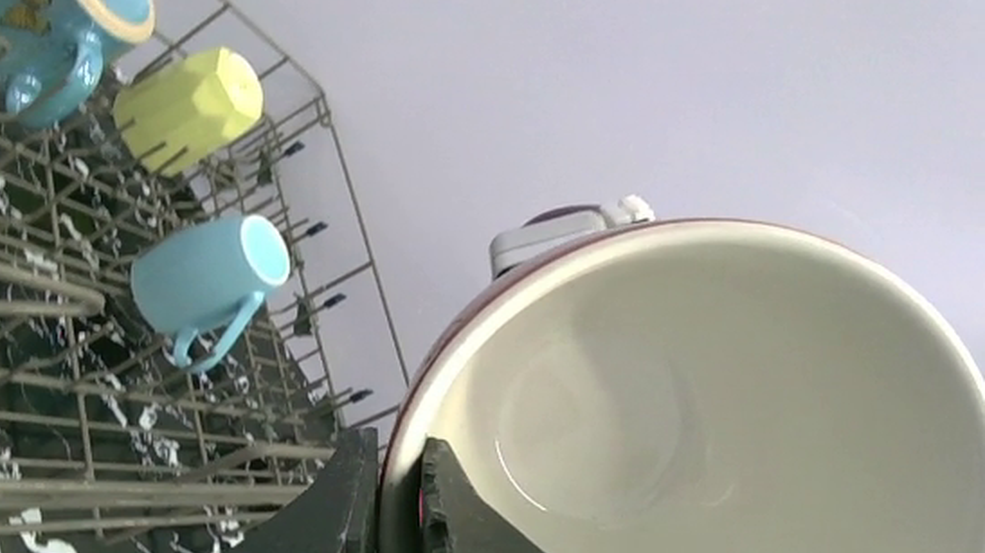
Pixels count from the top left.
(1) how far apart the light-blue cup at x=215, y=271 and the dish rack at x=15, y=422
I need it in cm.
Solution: 17.1 cm
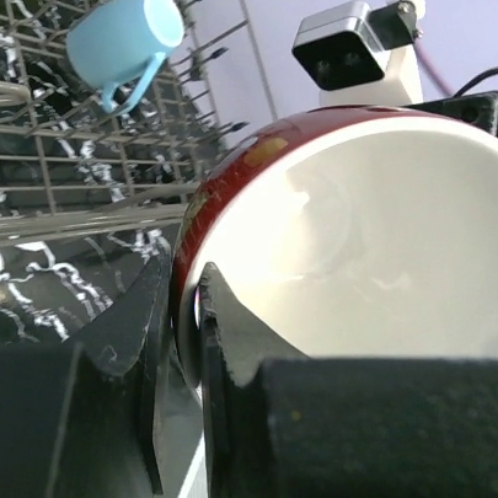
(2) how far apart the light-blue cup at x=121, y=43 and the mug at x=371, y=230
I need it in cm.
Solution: 37.4 cm
